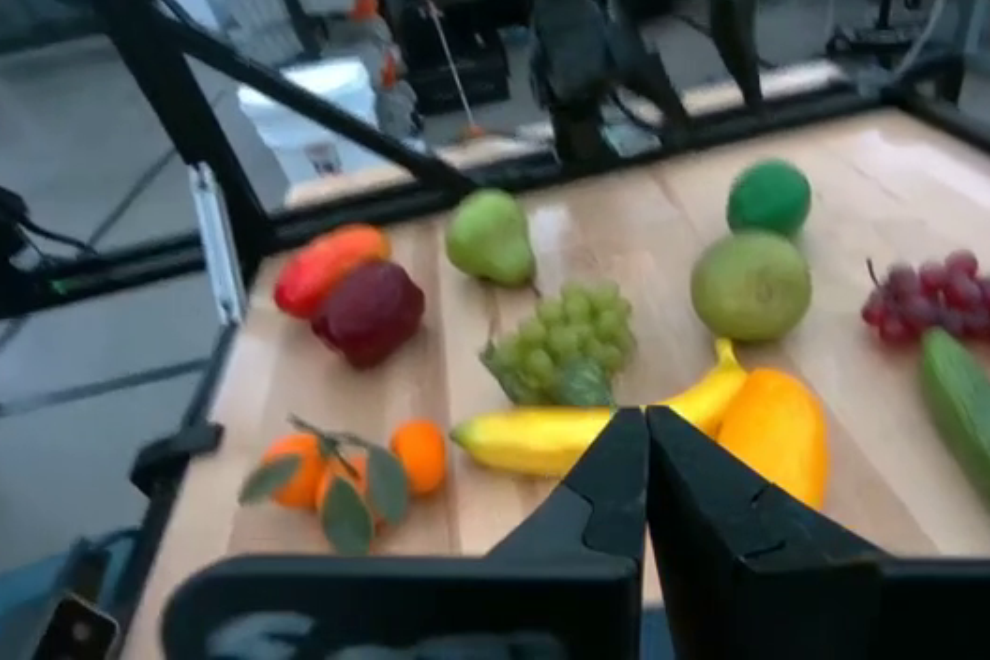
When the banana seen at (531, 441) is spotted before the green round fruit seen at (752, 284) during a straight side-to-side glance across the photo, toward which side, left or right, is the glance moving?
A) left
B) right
B)
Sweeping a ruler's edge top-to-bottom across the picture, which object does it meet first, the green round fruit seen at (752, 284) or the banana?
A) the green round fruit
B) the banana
A)
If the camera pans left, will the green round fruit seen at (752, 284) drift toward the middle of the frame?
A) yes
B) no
B)
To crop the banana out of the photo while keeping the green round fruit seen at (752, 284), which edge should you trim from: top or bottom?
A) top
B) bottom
B)
